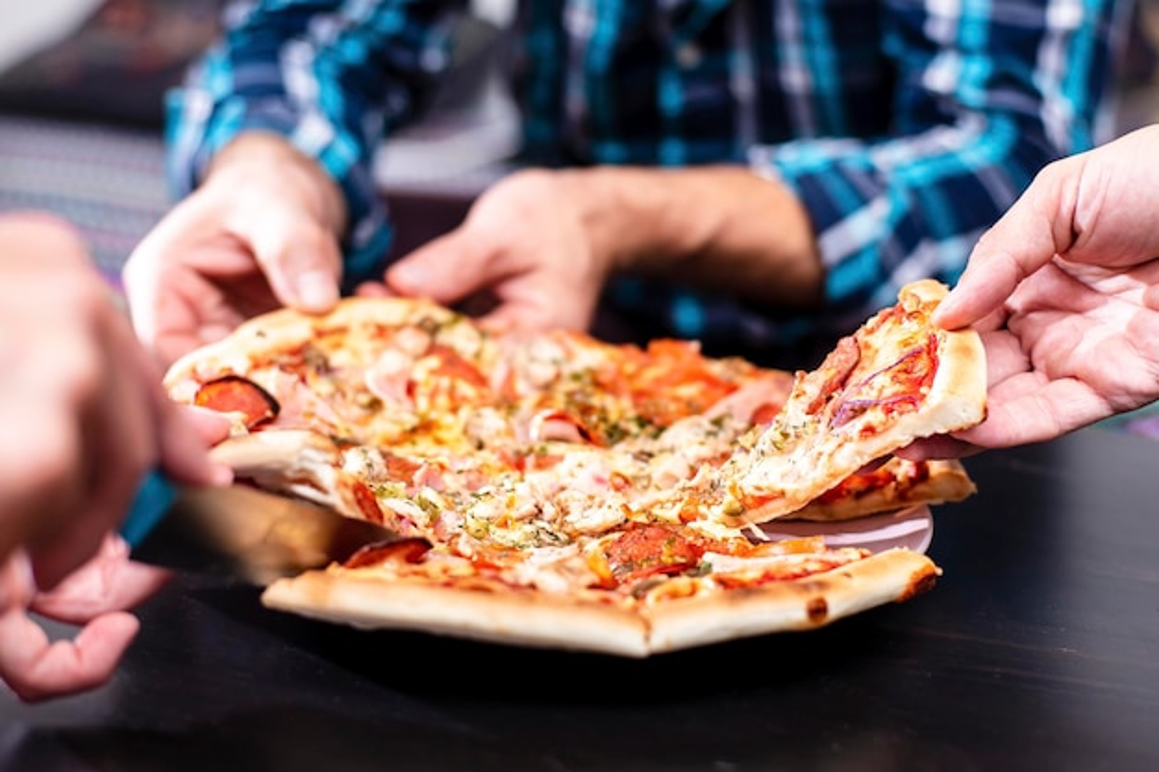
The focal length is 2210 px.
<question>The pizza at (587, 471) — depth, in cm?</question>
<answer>~93.1cm</answer>
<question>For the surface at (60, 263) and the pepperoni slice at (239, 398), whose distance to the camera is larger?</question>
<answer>the pepperoni slice at (239, 398)</answer>
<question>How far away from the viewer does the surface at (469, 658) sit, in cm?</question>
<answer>~81.4cm</answer>
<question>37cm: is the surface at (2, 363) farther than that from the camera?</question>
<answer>yep</answer>
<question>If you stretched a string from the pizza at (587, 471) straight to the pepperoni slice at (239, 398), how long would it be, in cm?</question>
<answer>~14.9cm</answer>
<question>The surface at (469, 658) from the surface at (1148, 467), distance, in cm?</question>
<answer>~40.9cm</answer>
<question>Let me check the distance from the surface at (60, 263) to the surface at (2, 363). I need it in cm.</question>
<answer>~4.2cm</answer>
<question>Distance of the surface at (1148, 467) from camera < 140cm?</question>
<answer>yep</answer>
